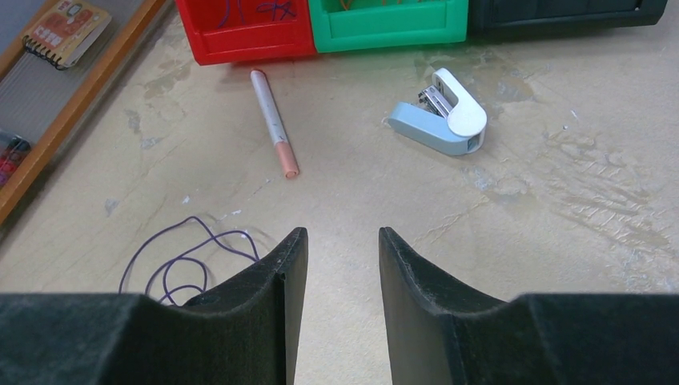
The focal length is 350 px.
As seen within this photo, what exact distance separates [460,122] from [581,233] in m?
0.10

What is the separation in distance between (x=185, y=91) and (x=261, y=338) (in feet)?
1.16

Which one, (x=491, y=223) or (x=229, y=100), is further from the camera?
(x=229, y=100)

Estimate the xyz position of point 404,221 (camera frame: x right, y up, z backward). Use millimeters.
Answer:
(42, -17, -251)

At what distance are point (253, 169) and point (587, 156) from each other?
0.25 meters

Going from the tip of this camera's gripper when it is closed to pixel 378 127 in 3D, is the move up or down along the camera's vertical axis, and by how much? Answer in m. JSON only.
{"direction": "up", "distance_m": 0.072}

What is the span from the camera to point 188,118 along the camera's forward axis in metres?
0.34

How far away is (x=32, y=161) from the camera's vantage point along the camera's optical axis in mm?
341

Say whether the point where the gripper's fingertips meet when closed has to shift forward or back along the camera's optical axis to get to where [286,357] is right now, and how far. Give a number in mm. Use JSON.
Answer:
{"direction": "back", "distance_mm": 57}

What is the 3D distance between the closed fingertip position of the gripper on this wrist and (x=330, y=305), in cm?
11.2

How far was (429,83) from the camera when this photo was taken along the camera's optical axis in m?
0.29

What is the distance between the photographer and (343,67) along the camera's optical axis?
12.40 inches

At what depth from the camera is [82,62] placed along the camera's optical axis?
39.1 cm

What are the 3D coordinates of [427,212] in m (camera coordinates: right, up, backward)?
(0.058, -0.010, -0.249)

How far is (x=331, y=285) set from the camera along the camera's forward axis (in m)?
0.25

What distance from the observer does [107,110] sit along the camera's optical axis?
1.242 feet

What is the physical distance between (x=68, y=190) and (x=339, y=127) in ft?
0.94

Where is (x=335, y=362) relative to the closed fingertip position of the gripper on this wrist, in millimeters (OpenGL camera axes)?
(-5, -94, -80)

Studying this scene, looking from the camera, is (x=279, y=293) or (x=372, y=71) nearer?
(x=279, y=293)

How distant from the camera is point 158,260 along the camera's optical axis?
29.4 cm

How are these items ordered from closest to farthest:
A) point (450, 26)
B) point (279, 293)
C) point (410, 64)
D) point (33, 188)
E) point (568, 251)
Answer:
point (279, 293)
point (568, 251)
point (450, 26)
point (410, 64)
point (33, 188)

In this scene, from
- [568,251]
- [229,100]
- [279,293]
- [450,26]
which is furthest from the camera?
[229,100]

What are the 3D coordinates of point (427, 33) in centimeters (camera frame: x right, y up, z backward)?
(6.3, 12.6, -26.4)

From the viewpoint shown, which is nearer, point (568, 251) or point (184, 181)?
point (568, 251)

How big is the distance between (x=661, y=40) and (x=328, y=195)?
268 millimetres

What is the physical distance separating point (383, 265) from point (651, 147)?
0.724ft

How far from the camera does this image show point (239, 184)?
299 millimetres
